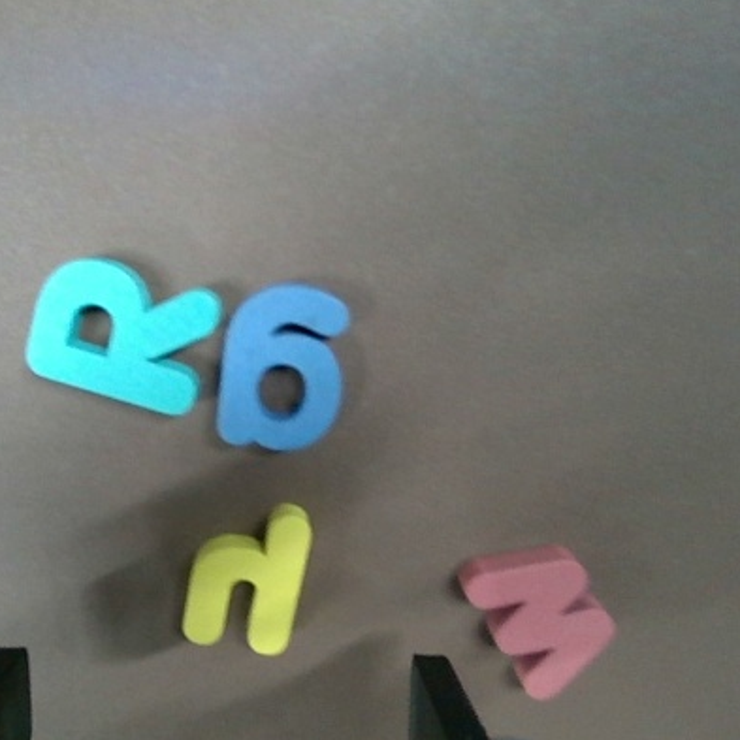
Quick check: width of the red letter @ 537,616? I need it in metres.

I'd put it at 0.024 metres.

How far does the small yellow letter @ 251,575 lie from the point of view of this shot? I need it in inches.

6.1 inches or so.

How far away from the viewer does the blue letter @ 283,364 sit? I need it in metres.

The camera is 0.143 metres from the blue letter @ 283,364.

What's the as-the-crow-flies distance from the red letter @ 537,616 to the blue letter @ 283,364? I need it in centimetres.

They're about 7.9 centimetres apart.

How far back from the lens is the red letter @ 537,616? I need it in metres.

Roughly 0.158 metres.

